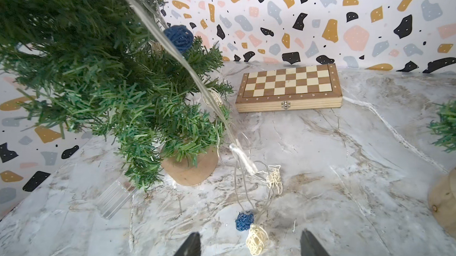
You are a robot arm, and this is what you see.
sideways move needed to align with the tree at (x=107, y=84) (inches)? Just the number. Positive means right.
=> -5.5
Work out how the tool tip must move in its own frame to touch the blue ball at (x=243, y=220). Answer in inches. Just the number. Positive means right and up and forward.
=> -0.5, -6.0, 5.5
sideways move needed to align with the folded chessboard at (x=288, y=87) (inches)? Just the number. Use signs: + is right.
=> 3.4
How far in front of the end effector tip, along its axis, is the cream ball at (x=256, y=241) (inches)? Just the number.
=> 4.5
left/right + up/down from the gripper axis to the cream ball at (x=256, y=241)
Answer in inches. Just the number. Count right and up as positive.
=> 0.3, -6.3
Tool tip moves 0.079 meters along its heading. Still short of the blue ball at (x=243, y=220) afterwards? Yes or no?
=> yes
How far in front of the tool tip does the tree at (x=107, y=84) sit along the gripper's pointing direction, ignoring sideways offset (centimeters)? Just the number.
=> 11.5
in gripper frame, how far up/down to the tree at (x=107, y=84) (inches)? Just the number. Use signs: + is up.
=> 2.1
